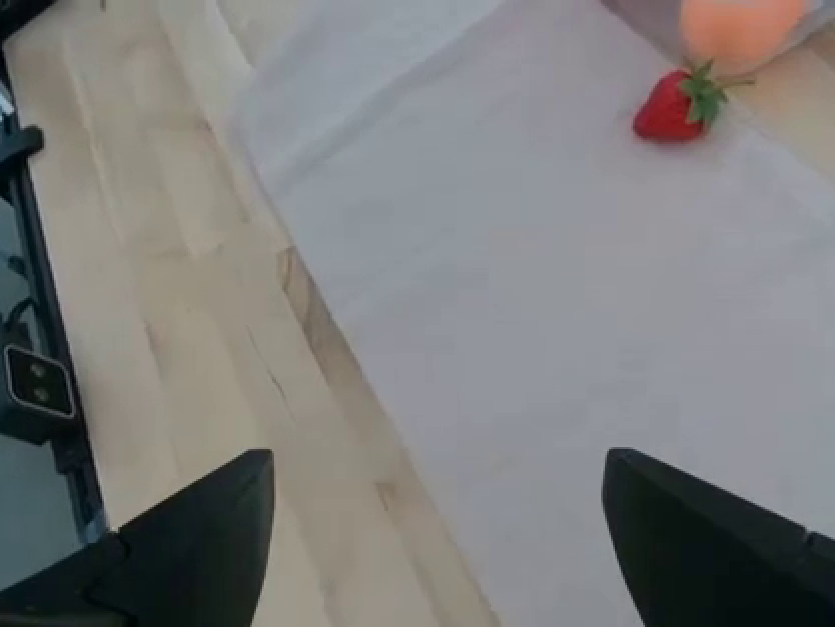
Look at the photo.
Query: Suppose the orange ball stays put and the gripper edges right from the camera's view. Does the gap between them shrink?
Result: yes
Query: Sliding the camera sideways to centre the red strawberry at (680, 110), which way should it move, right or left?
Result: right
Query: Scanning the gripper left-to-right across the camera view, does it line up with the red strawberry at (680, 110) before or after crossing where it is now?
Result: after
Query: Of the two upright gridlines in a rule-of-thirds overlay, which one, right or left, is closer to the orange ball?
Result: right
